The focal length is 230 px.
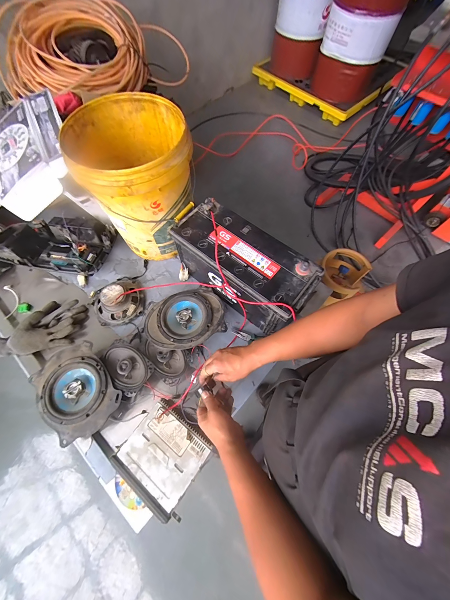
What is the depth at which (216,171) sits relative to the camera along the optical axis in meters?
1.658

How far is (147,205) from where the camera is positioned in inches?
22.74

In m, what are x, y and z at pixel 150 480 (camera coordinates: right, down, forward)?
(-0.170, 0.408, 0.527)

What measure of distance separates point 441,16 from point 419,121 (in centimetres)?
40.6

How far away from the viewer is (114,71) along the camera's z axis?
2.894 ft

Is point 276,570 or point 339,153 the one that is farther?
point 339,153

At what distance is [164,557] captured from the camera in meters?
1.137

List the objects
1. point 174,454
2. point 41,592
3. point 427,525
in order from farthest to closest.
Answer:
point 41,592
point 174,454
point 427,525

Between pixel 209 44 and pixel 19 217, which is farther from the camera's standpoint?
pixel 209 44

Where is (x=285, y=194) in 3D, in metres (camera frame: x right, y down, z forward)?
(0.406, -0.707, 1.546)

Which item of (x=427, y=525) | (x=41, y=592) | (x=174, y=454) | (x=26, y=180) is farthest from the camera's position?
(x=41, y=592)

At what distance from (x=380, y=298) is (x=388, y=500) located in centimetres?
27.9

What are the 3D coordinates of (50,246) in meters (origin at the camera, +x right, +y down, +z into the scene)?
(-0.565, -0.174, 0.746)

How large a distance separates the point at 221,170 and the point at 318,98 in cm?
68.9

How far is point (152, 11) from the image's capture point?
1.069m

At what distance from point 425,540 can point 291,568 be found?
0.233 m

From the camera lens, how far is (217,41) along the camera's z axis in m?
1.172

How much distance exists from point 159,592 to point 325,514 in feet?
4.773

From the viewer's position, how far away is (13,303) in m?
0.731

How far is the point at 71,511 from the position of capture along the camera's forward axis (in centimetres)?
122.3

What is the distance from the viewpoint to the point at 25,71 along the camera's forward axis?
33.40 inches

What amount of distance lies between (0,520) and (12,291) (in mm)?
1336

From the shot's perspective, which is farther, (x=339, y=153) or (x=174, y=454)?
(x=339, y=153)
